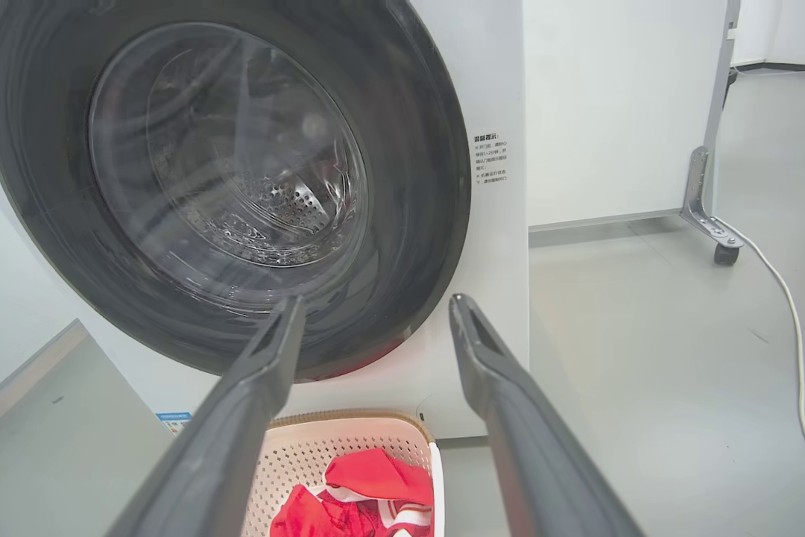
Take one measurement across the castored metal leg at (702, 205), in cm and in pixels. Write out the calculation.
True span ≈ 25.7 cm
Edges: (688, 168), (726, 265)
Span in the image = √((726 - 688)² + (265 - 168)²) = 104 px
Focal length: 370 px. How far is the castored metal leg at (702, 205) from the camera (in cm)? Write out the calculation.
Distance from the camera = focal length · true span / span in the image = 370 · 25.7 / 104 = 91.4 cm
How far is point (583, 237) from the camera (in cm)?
105.9
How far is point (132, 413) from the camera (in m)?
0.845
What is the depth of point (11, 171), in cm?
35.4
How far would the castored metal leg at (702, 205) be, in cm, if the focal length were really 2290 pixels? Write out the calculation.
Distance from the camera = focal length · true span / span in the image = 2290 · 25.7 / 104 = 565.9 cm
